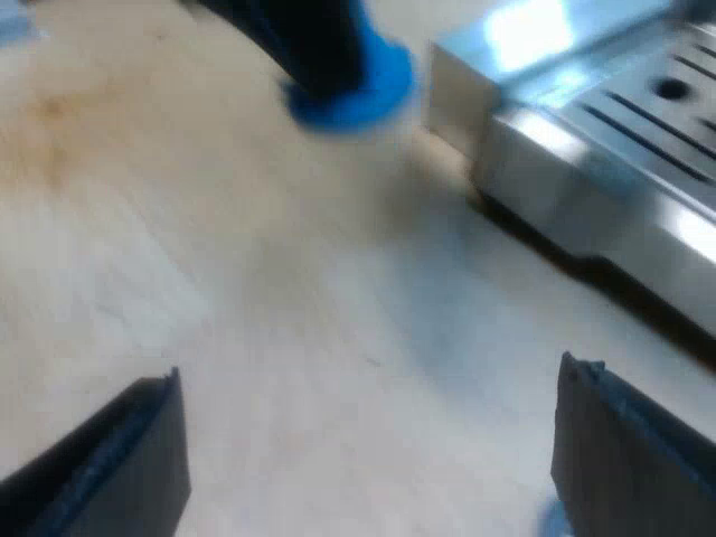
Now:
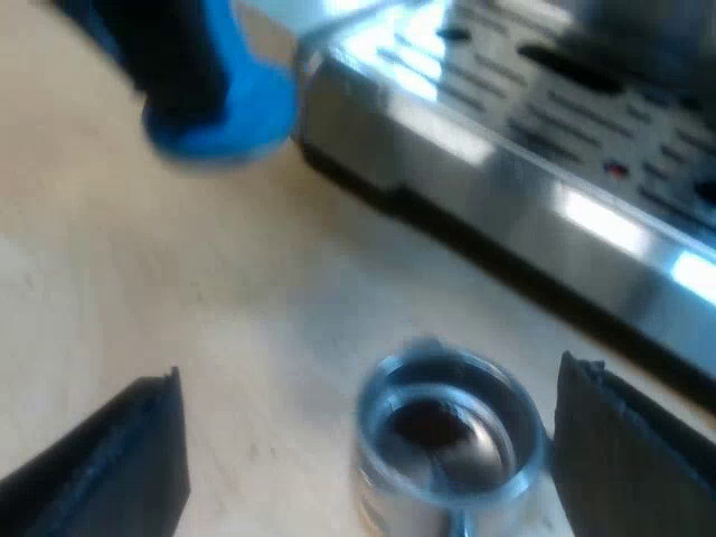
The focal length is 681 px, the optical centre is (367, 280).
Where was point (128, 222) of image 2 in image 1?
[308, 269]
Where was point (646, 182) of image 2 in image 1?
out of view
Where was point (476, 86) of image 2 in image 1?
[693, 155]
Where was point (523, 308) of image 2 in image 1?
out of view
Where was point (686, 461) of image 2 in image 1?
on the gripper
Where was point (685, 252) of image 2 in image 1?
out of view
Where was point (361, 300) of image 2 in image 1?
[545, 380]
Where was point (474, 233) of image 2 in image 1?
[677, 318]
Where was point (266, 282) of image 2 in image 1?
[444, 349]
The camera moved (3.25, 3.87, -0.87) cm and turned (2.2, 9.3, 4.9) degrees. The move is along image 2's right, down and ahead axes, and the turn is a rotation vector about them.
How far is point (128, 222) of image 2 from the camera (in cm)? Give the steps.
Match in image 1: (308, 269)
Lens distortion: small
Corrected for the turn = (308, 269) rotated by (-2.2, -9.3, -4.9) degrees = (195, 305)
Shift in y = 305 − 222 = 83 px
Pixels from centre = 305 − 280 = 25 px
Depth = (focal length × move down − pixels from centre × move ahead) ÷ shift = (681 × 3.87 − 25 × (-0.87)) ÷ 83 = (2635.47 − (-21.75)) ÷ 83 = 2657.22 ÷ 83 = 32.0 cm
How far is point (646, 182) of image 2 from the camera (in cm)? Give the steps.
Match in image 1: out of view, so can't triangulate
Depth ≈ 27.0 cm
